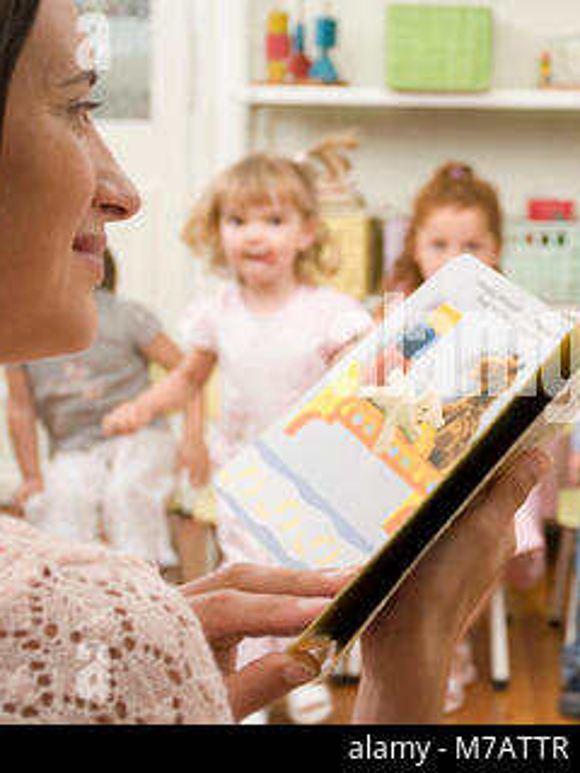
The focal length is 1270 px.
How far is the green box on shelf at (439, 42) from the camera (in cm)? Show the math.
Edges: (384, 48), (492, 48)
Actual span ≈ 23.9 cm
Apparent span = 492 - 384 = 108 px
Depth = focal length × actual span / apparent span = 1270 × 23.9 / 108 = 281.0 cm
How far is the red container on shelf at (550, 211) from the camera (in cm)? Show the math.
Edges: (526, 209), (576, 209)
Actual span ≈ 11.5 cm
Apparent span = 576 - 526 = 50 px
Depth = focal length × actual span / apparent span = 1270 × 11.5 / 50 = 292.1 cm
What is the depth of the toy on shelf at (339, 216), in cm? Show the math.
Edges: (337, 133), (360, 300)
Actual span ≈ 37.1 cm
Apparent span = √((360 - 337)² + (300 - 133)²) = 169 px
Depth = focal length × actual span / apparent span = 1270 × 37.1 / 169 = 278.8 cm
